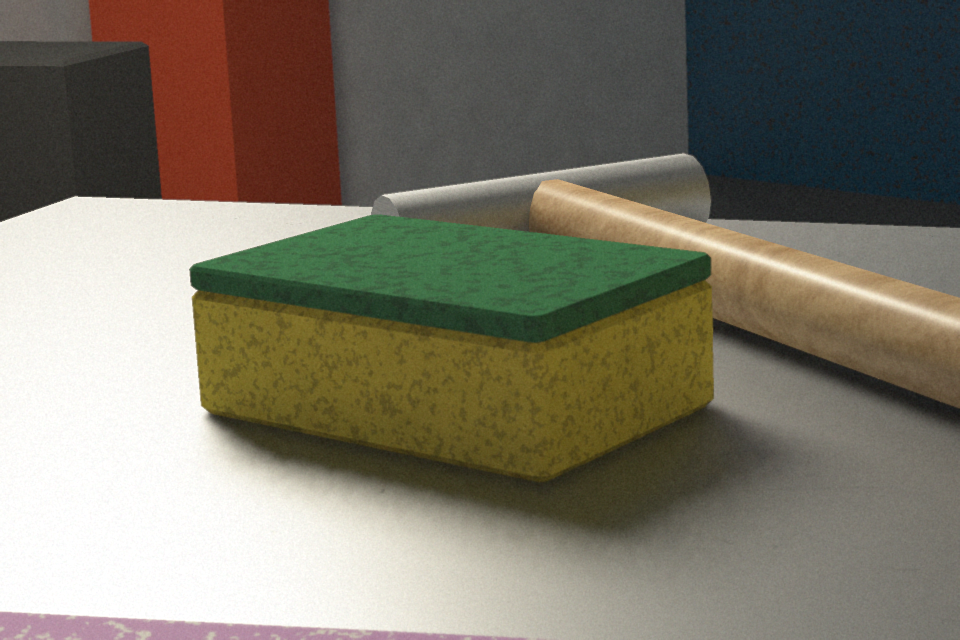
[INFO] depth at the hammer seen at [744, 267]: 54.4 cm.
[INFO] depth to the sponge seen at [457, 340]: 45.1 cm.
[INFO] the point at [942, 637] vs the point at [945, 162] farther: The point at [945, 162].
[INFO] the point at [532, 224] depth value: 64.4 cm.
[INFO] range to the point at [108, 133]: 160.4 cm.
